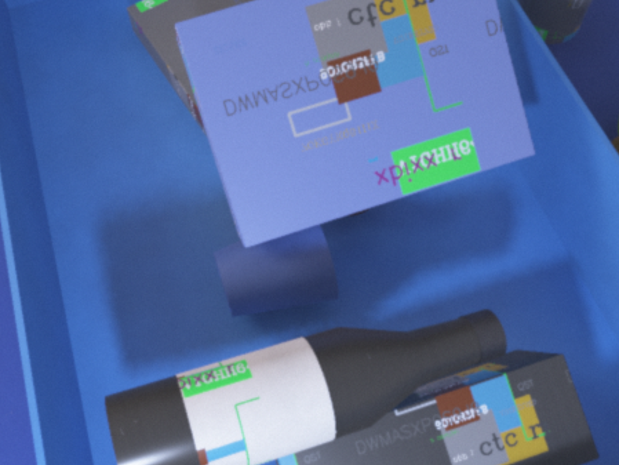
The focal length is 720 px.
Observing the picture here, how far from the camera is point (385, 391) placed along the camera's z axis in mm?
403

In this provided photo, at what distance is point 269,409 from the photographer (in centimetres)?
38.3

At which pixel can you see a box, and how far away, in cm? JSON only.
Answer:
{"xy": [356, 90], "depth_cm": 46.6}

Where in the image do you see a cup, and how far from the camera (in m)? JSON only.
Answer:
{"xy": [277, 272], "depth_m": 0.507}

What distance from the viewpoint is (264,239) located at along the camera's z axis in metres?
0.467

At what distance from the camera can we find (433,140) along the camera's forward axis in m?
0.478

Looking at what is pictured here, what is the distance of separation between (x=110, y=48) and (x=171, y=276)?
250 mm

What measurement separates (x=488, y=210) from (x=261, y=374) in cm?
28.8

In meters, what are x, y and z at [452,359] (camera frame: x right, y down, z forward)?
(0.083, 0.074, 0.426)

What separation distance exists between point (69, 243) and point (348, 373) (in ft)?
0.972

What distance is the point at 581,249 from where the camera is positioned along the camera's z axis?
22.10 inches

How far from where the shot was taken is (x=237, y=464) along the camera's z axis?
1.267 ft

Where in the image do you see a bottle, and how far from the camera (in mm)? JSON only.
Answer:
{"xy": [281, 399], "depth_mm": 385}

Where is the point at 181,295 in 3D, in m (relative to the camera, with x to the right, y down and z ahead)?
(-0.101, 0.050, 0.564)

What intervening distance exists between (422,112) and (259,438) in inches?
9.10

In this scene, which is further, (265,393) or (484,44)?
(484,44)

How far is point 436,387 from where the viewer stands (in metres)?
0.472

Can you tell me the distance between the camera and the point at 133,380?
1.750ft
